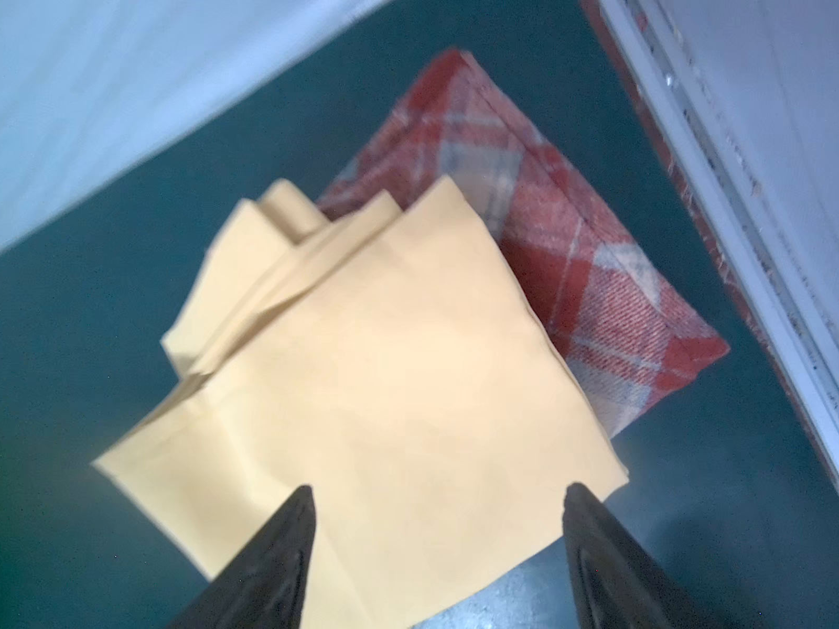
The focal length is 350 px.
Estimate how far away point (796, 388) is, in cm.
19.6
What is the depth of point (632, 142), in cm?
21.6
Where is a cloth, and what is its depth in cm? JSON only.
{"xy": [402, 396], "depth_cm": 17.9}
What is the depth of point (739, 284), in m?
0.20
